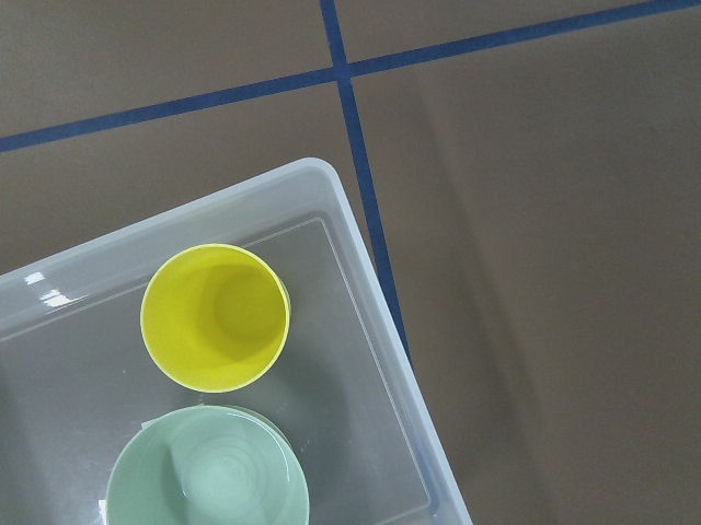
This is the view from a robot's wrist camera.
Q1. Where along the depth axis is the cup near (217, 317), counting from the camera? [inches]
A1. 13.3in

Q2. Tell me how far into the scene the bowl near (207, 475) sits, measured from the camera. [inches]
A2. 13.5in

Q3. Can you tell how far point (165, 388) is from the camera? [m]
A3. 0.345m

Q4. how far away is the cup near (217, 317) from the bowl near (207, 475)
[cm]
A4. 10.7cm

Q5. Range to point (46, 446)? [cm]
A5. 34.4cm

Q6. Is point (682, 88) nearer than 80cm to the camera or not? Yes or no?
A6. yes

